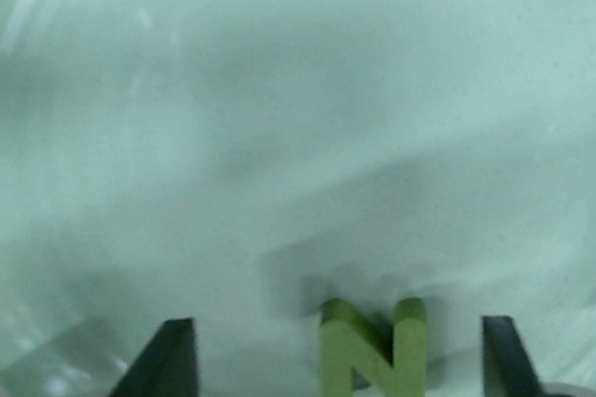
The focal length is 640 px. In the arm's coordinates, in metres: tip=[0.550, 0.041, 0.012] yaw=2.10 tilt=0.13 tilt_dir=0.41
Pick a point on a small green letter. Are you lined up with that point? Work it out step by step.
Small green letter: pixel (352, 345)
Going straight down, the gripper lands at: (339, 323)
Error right in the picture ≈ 0.004 m
Error up in the picture ≈ -0.007 m
Picture right, in the arm's axes = (cos(yaw), sin(yaw)) = (cos(2.10), sin(2.10)) = (-0.505, 0.863)
Picture up, in the arm's axes = (-sin(yaw), cos(yaw)) = (-0.863, -0.505)
Move = error right × picture right + error up × picture up = 0.004 × (-0.505, 0.863) + (-0.007) × (-0.863, -0.505) = (0.004, 0.007) m
New position = tip + move = (0.550, 0.041) + (0.004, 0.007) = (0.554, 0.048) m
Length of the move = √(0.004² + 0.007²) = 0.008 m
Lined up (within 0.02 m)? 0.008 < 0.02, so yes
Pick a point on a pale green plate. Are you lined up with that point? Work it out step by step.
Pale green plate: pixel (330, 9)
Going straight down, the gripper lands at: (339, 323)
Error right in the picture ≈ 0.000 m
Error up in the picture ≈ 0.083 m
Picture right, in the arm's axes = (cos(yaw), sin(yaw)) = (cos(2.10), sin(2.10)) = (-0.505, 0.863)
Picture up, in the arm's axes = (-sin(yaw), cos(yaw)) = (-0.863, -0.505)
Move = error right × picture right + error up × picture up = 0.000 × (-0.505, 0.863) + 0.083 × (-0.863, -0.505) = (-0.072, -0.042) m
New position = tip + move = (0.550, 0.041) + (-0.072, -0.042) = (0.478, -0.001) m
Length of the move = √((-0.072)² + (-0.042)²) = 0.083 m
Lined up (within 0.02 m)? 0.083 ≥ 0.02, so no
